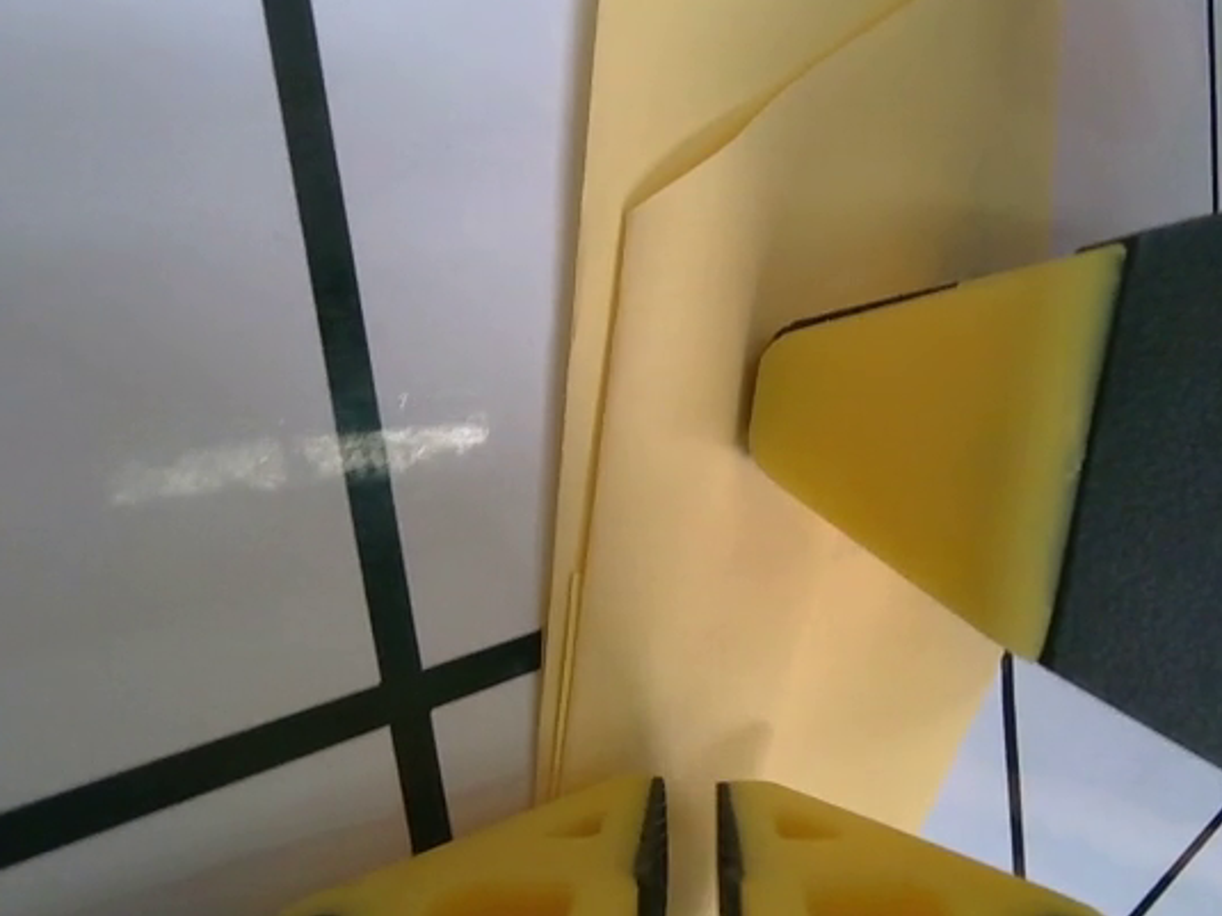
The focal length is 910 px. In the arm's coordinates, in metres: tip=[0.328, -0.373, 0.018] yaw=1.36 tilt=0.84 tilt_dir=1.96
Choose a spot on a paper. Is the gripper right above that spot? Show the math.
Paper: at (827, 142)
Where the gripper would land: (649, 803)
Offset right in the image ≈ 0.027 m
Offset up in the image ≈ 0.077 m
Image right, in the arm's axes = (cos(yaw), sin(yaw)) = (cos(1.36), sin(1.36)) = (0.209, 0.978)
Image up, in the arm's axes = (-sin(yaw), cos(yaw)) = (-0.978, 0.209)
Move = offset right * image right + offset up * image up = 0.027 * (0.209, 0.978) + 0.077 * (-0.978, 0.209) = (-0.070, 0.042) m
Goal = tip + move = (0.328, -0.373) + (-0.070, 0.042) = (0.258, -0.331) m
Distance to move = sqrt((-0.070)^2 + 0.042^2) = 0.082 m
Lined up (within 0.02 m)? 0.082 >= 0.02, so no
